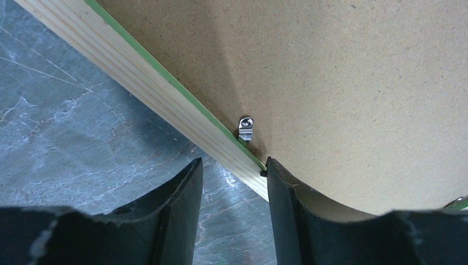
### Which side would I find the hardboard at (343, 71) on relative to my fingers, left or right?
right

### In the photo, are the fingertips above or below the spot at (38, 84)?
Below.

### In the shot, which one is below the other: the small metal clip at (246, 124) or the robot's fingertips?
The robot's fingertips.

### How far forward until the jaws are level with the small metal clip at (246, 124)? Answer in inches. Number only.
0.3

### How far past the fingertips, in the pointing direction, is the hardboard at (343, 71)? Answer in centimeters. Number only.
2.3

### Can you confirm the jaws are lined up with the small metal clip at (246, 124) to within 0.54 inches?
No.

